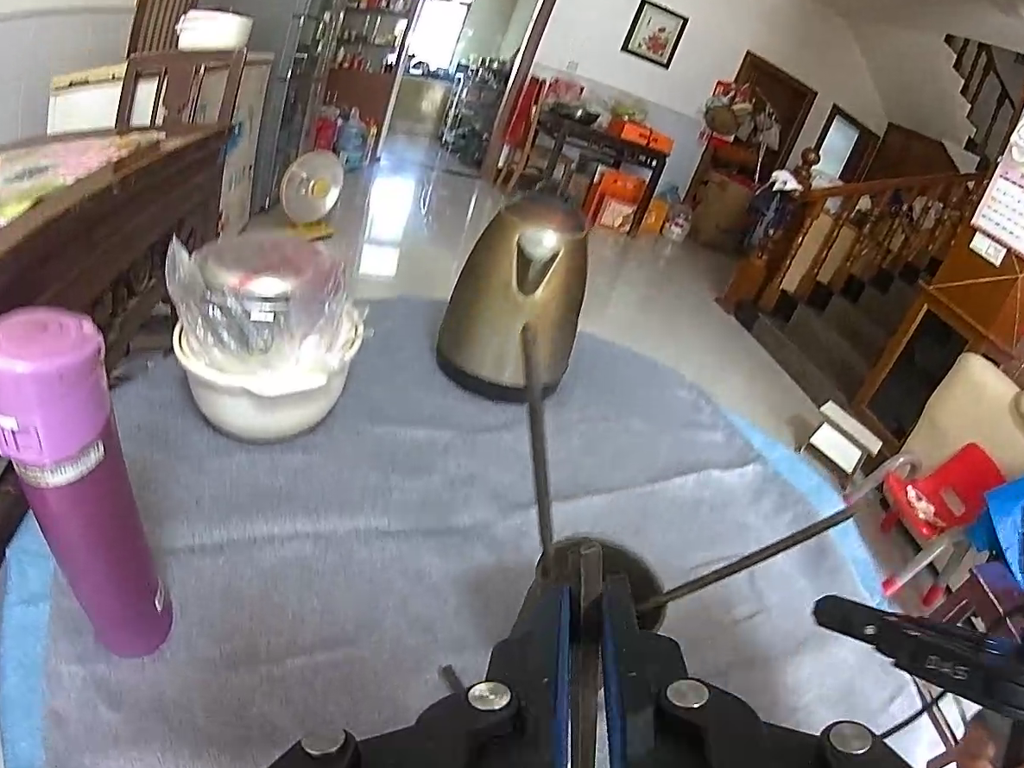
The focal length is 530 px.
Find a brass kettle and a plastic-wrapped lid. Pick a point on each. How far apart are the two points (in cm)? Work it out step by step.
Brass kettle: at (515, 303), depth ≈ 52.1 cm
Plastic-wrapped lid: at (265, 346), depth ≈ 35.6 cm
Difference in the image plane ≈ 19.3 cm
Depth difference = 52.1 - 35.6 = 16.5 cm
Straight-line distance = sqrt(difference in the image plane^2 + depth difference^2) = sqrt(19.3^2 + 16.5^2) = 25.4 cm
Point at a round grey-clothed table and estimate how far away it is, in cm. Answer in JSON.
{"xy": [316, 553], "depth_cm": 36.1}
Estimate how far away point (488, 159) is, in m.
3.940
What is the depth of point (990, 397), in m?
1.396
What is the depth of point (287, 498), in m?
0.387
